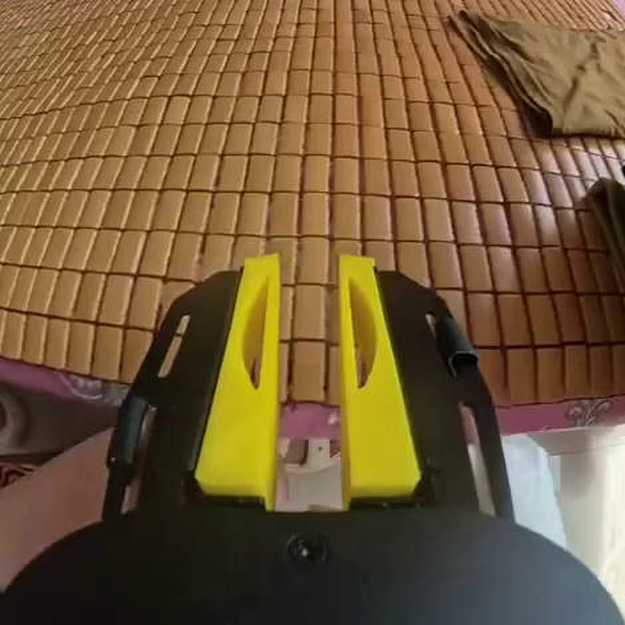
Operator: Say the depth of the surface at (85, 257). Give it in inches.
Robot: ~11.2 in
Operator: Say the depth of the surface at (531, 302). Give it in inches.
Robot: ~10.4 in
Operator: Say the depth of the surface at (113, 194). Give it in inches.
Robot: ~11.9 in
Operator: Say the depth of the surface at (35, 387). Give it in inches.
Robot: ~10.6 in
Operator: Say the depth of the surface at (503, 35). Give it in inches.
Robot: ~13.8 in
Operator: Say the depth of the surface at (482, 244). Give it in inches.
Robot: ~11.1 in
